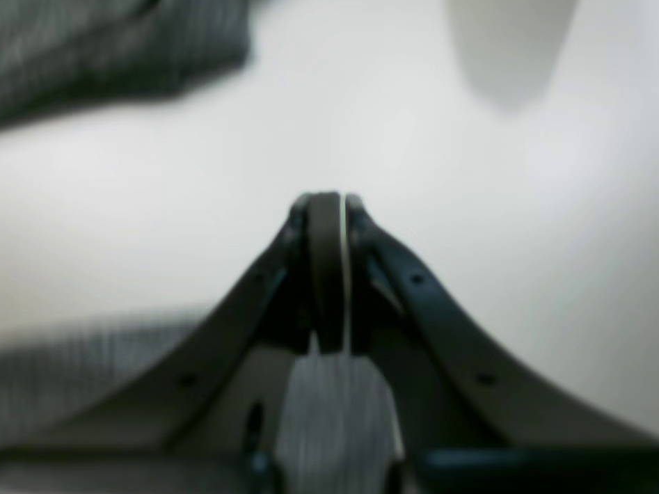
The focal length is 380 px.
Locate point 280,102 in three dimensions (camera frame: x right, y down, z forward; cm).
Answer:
(-2.9, -8.6, 22.8)

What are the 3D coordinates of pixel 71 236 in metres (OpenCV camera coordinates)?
(-0.128, -0.005, 0.193)

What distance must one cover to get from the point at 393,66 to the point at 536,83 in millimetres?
102

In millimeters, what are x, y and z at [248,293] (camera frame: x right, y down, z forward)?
(-17, 10, 81)

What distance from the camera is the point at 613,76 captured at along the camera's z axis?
27.0cm

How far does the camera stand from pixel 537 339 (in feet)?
0.71

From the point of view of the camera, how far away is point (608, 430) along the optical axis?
0.154ft

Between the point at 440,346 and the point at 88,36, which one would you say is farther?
the point at 88,36

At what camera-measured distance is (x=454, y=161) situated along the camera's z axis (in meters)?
0.23

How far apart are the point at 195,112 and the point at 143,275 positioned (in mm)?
96

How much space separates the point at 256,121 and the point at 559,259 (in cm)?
20.1

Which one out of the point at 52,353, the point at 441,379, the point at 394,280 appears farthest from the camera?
the point at 52,353

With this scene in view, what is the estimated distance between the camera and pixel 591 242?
0.774ft

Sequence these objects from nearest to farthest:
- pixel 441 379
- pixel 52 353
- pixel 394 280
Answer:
pixel 441 379, pixel 394 280, pixel 52 353

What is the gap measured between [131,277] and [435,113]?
0.20 meters

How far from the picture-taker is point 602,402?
0.693 ft

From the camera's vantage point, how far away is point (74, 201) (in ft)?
0.65

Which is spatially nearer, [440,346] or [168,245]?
[440,346]

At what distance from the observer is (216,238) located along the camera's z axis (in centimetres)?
20.3

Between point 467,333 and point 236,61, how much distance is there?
22.1 cm

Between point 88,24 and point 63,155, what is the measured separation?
0.269ft

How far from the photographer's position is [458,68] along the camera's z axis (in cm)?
25.2

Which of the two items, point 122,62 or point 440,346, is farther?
point 122,62
